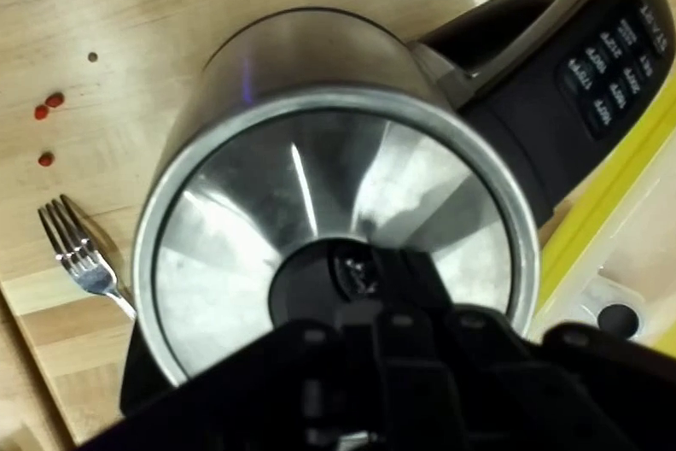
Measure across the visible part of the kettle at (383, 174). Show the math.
True span ≈ 14.4 cm
Edge pixels: (138, 225), (632, 124)
Apparent span = √((632 - 138)² + (225 - 124)²) = 504 px
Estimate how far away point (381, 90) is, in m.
0.159
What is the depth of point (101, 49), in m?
0.367
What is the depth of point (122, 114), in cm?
38.0
